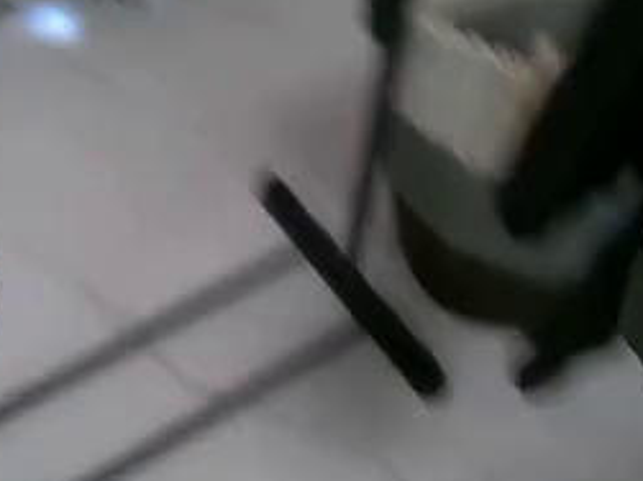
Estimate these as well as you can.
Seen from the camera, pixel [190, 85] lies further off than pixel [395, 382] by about 11.5 inches.
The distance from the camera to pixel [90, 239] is 45.8 inches.
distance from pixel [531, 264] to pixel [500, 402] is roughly 7.9 inches
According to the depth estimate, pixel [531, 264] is 39.1 inches from the camera.
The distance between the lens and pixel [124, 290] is 44.1 inches.
